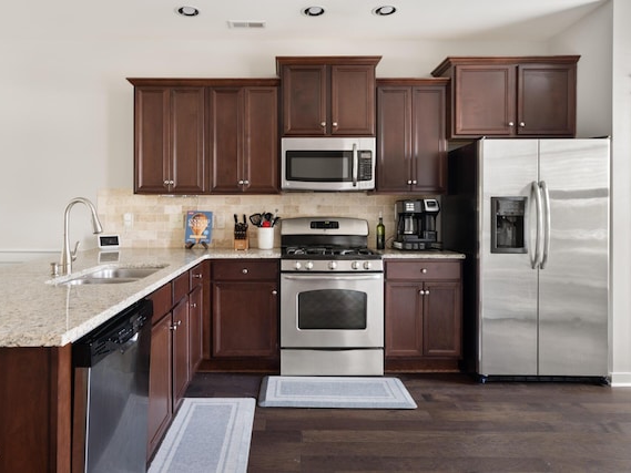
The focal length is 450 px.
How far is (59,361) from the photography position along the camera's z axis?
1150 millimetres

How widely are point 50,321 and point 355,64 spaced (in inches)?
115

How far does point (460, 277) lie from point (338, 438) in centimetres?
157

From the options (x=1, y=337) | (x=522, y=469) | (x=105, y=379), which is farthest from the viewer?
(x=522, y=469)

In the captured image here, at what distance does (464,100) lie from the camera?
11.4 ft

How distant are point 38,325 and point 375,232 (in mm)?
3023

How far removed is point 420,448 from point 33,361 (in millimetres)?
1887

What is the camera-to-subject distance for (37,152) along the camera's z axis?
3.82 meters

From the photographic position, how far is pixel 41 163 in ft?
12.6

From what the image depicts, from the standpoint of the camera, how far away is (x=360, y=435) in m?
2.45

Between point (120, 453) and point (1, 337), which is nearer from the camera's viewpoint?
point (1, 337)

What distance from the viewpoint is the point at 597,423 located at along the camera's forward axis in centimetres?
260

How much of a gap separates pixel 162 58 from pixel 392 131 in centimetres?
206

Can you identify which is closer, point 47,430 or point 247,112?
point 47,430

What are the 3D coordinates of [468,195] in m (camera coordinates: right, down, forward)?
(1.15, -0.31, 3.37)

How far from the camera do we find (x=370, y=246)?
3.95 metres

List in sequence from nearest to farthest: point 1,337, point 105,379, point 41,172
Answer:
1. point 1,337
2. point 105,379
3. point 41,172

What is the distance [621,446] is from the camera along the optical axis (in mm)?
2336

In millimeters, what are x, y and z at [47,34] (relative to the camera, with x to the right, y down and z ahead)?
(-2207, -1660, 3691)

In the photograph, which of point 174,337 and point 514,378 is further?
point 514,378

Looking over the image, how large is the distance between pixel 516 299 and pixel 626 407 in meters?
0.89

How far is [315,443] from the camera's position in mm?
2365

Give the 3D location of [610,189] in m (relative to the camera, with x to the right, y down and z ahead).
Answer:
(2.07, -0.33, 3.17)
